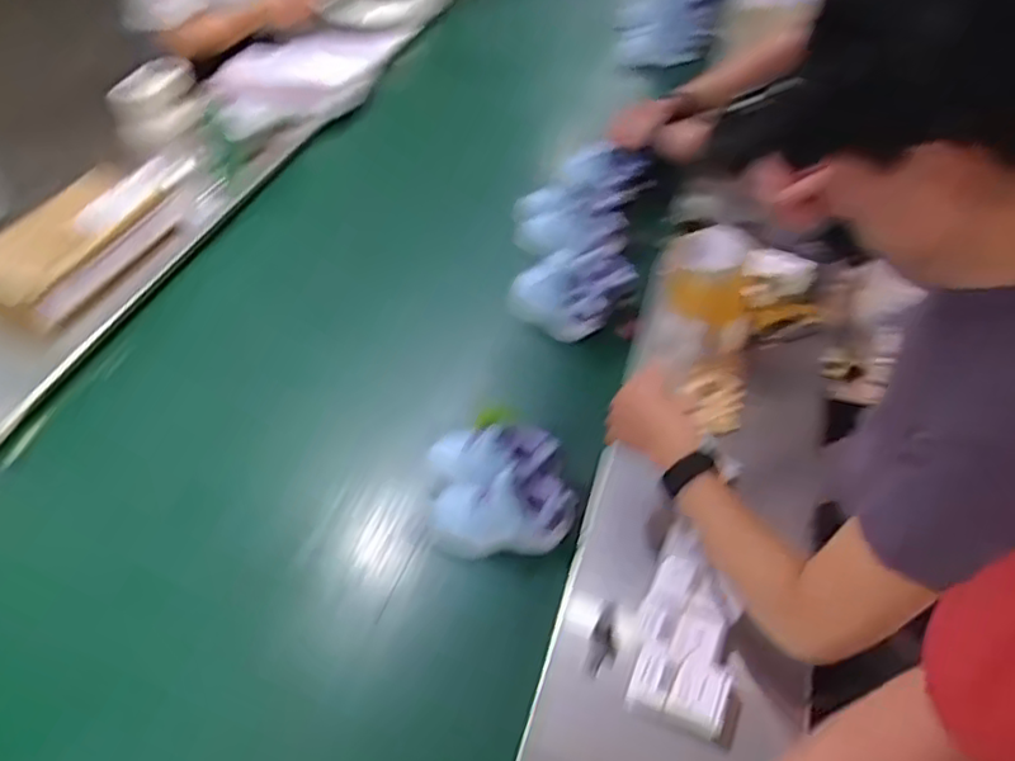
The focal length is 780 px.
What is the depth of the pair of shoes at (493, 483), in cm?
90.2
